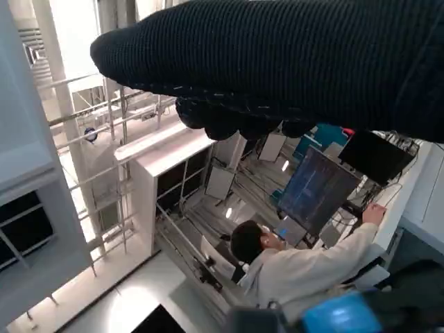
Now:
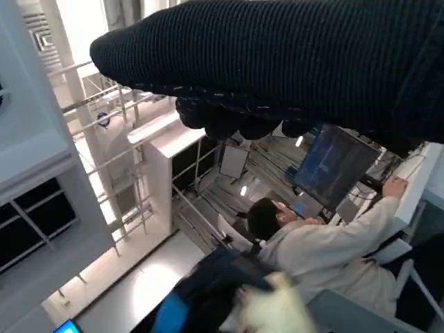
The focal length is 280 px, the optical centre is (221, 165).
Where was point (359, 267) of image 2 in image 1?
[339, 293]
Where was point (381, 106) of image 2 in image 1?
on the gripper
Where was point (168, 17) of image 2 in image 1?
on the gripper
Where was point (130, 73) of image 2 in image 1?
on the gripper
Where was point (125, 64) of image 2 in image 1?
on the gripper
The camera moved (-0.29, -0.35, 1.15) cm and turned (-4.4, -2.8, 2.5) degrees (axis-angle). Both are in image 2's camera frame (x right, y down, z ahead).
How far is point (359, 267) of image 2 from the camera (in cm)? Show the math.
Same point in image 1: (339, 293)
Lens distortion: small
With the camera's turn undone = (339, 293) rotated by (4.4, 2.8, -2.5) degrees = (357, 265)
Disparity in x = 357 - 359 = -2 px, too small to triangulate
Estimated depth: about 103.5 cm
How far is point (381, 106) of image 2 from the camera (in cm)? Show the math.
Same point in image 1: it moves with the camera, so can't triangulate
Estimated depth: about 5.6 cm
